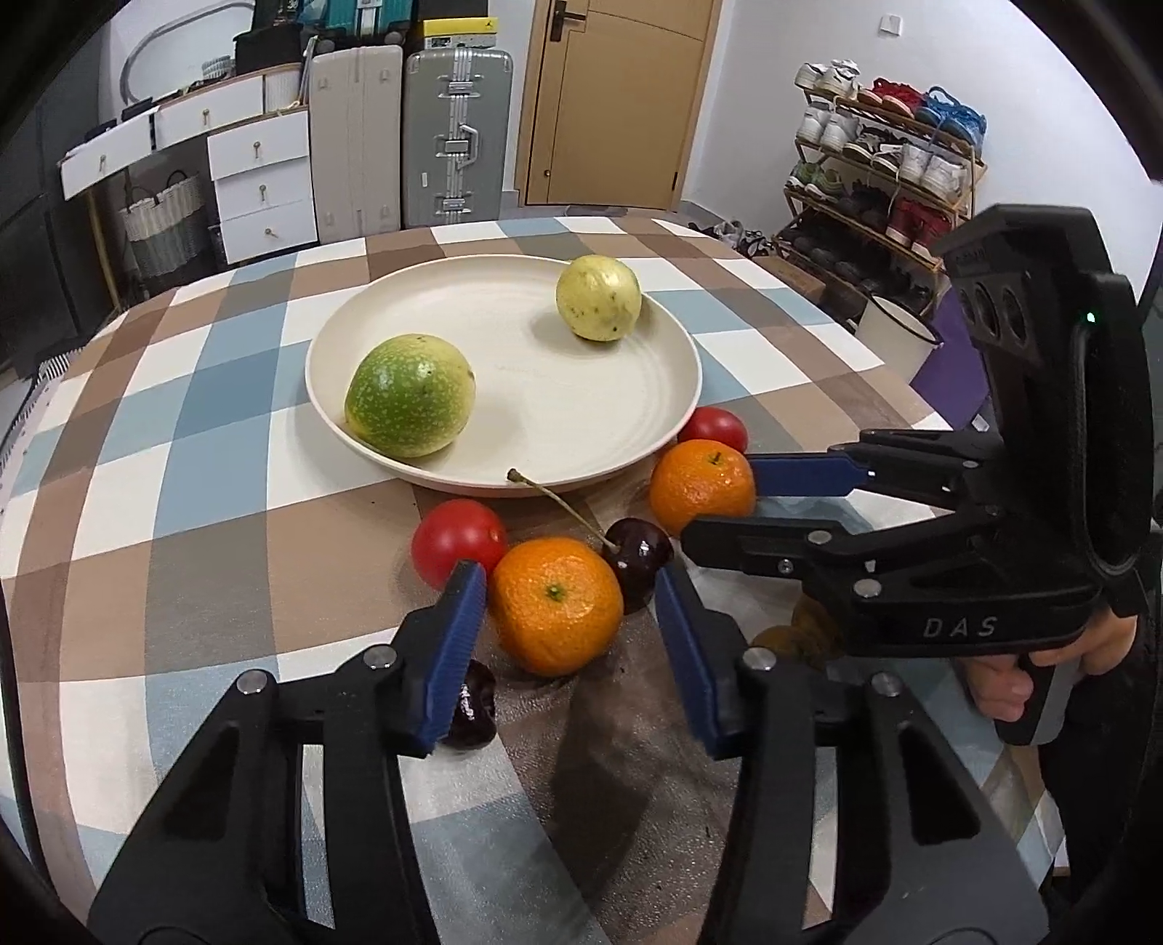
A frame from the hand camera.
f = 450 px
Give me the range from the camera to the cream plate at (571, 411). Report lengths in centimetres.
About 25cm.
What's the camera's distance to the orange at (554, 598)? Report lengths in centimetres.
Approximately 13cm.
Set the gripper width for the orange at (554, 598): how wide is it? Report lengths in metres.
I'd put it at 0.04m.
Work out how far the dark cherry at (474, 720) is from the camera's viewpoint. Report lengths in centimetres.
12cm or so.
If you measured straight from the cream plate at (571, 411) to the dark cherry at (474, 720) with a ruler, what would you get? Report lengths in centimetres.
I get 18cm.
